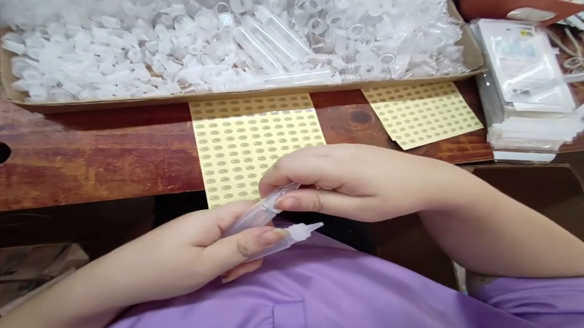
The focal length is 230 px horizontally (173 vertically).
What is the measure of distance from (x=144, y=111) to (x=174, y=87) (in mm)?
42

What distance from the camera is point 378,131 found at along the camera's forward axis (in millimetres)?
264

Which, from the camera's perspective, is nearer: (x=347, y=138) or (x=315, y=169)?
(x=315, y=169)

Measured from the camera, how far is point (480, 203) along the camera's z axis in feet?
0.54

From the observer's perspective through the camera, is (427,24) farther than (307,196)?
Yes

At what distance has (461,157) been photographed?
0.29 meters

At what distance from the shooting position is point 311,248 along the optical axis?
22.9 centimetres

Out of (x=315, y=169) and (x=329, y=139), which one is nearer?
(x=315, y=169)

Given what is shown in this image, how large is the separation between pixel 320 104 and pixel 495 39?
24.6 centimetres

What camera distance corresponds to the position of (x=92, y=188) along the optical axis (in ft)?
0.58

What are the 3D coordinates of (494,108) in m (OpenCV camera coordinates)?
(0.229, -0.084, 0.289)

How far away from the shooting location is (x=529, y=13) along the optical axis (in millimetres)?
314

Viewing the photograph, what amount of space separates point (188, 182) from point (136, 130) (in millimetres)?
79

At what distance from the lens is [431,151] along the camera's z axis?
0.907 feet

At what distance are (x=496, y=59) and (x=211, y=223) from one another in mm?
388

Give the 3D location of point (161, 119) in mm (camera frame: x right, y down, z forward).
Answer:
(-123, -56, 206)

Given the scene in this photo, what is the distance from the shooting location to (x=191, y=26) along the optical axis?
0.20 metres

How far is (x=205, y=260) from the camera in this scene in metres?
0.13

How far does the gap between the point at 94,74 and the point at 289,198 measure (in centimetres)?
20.9

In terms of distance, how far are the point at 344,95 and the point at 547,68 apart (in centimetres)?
25.4

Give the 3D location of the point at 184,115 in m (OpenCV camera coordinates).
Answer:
(-0.102, -0.062, 0.210)
